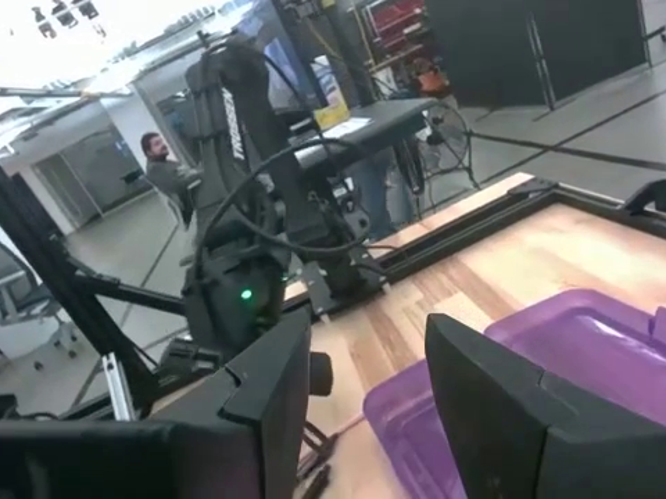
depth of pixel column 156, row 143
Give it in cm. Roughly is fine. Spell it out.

four hundred forty-two centimetres

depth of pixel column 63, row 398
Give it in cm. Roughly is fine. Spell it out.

two hundred ninety centimetres

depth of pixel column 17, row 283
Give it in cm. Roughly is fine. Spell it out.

three hundred forty-two centimetres

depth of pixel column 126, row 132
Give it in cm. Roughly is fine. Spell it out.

four hundred thirty-two centimetres

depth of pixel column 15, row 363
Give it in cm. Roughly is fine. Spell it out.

three hundred ninety-one centimetres

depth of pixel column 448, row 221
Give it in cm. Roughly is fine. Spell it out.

eighty-two centimetres

